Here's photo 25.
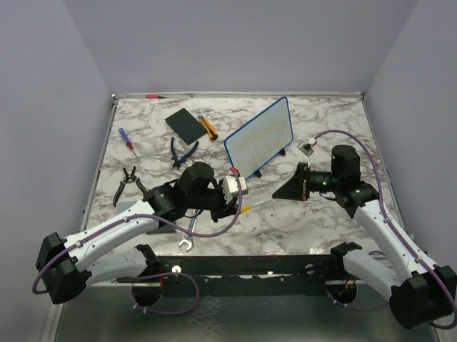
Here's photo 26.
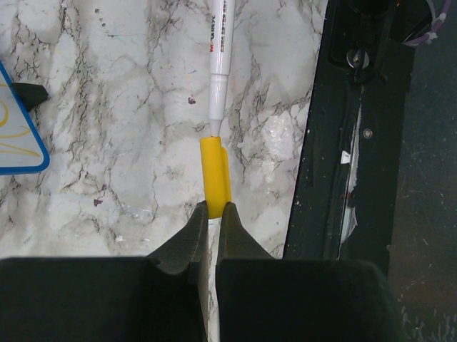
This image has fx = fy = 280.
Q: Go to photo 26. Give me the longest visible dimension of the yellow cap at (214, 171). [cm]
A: About 4.1 centimetres
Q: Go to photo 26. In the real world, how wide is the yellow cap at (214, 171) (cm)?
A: About 1.3 centimetres
